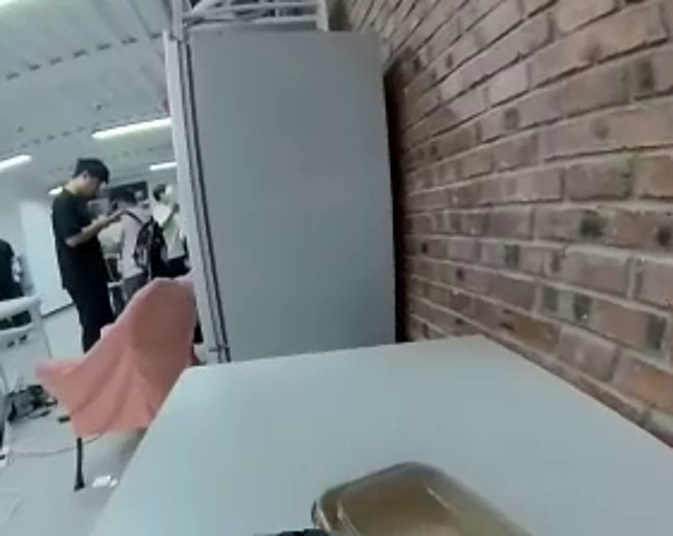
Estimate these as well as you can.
### Give me the direct distance from the surface at x=621, y=388 to the container @ x=446, y=525. Roughly is fine. Say it as you would aloud.
thirty-four centimetres

### Give me the direct distance from the grey cabinet @ x=288, y=192 to the surface at x=580, y=202. Roughly is fine. Say it as you would aloud.
sixty-eight centimetres

### Give me the direct distance from the surface at x=413, y=271 to the surface at x=156, y=96. Roughly is fine. Say it as you would aloud.
four hundred twelve centimetres

